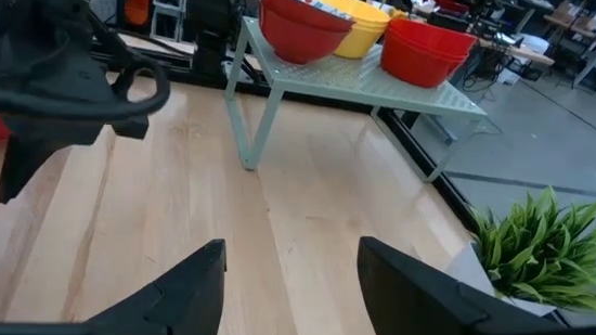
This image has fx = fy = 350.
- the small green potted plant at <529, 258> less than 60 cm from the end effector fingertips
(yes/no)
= yes
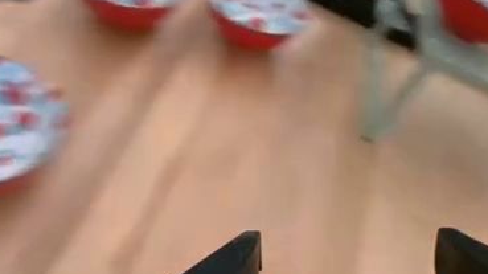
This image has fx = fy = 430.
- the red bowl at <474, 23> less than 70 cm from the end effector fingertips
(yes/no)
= yes
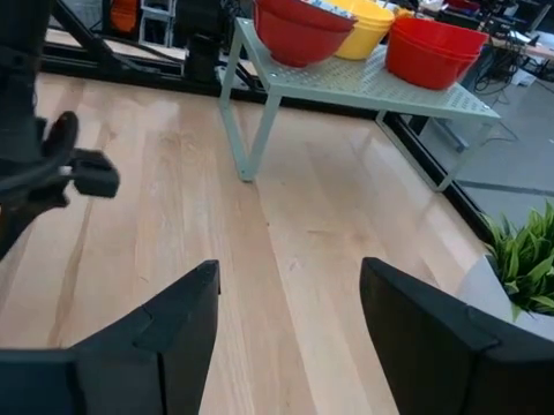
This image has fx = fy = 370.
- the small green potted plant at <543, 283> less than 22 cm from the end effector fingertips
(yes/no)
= no
